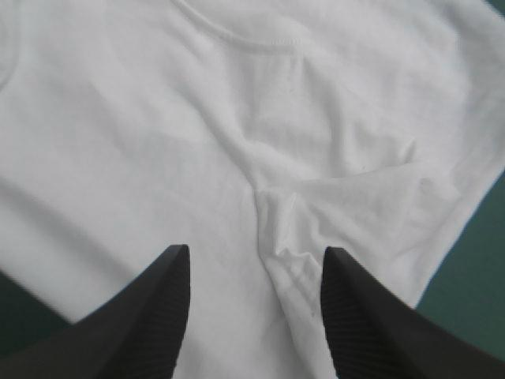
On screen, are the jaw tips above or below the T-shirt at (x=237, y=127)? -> Below.
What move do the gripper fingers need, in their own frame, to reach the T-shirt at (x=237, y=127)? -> Left: 1.1 cm, up: 0.7 cm and forward: 15.9 cm.
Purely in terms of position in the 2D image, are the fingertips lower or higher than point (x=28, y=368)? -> Higher.
